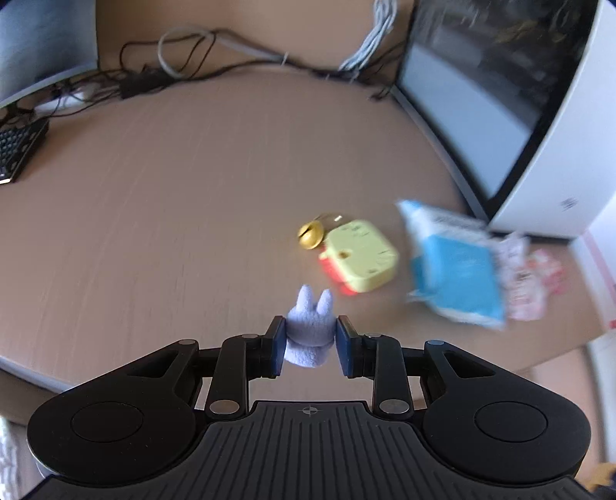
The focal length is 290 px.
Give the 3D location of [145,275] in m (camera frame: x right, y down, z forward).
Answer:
(-0.120, 0.013, 0.196)

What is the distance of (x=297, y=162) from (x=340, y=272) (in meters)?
0.156

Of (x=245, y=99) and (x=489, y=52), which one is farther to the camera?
(x=245, y=99)

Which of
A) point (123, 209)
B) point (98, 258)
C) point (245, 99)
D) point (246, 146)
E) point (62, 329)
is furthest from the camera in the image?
point (245, 99)

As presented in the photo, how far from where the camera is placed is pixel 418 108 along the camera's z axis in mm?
352

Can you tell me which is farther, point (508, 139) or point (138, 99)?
point (138, 99)

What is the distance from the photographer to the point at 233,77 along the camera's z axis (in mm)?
439

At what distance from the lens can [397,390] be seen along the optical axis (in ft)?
0.221

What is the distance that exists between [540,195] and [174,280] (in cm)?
30.5

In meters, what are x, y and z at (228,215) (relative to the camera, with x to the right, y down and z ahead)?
(-0.064, -0.036, 0.238)

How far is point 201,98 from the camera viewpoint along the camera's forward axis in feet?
1.243

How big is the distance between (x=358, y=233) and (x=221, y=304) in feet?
0.348

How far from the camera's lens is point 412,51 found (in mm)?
348

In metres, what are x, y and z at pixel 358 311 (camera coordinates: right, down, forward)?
(0.037, 0.037, 0.197)

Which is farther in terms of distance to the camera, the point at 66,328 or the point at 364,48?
the point at 364,48

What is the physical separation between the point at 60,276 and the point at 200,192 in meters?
0.154

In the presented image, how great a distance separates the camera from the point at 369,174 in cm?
29.1

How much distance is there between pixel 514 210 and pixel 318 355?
0.205 meters

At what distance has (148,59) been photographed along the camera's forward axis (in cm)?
40.0

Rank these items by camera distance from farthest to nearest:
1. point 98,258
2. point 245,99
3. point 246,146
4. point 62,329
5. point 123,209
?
point 245,99 → point 246,146 → point 123,209 → point 98,258 → point 62,329

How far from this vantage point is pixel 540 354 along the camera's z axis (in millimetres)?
182

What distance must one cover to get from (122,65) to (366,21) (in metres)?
0.475

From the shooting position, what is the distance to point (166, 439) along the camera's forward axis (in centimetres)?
4.8
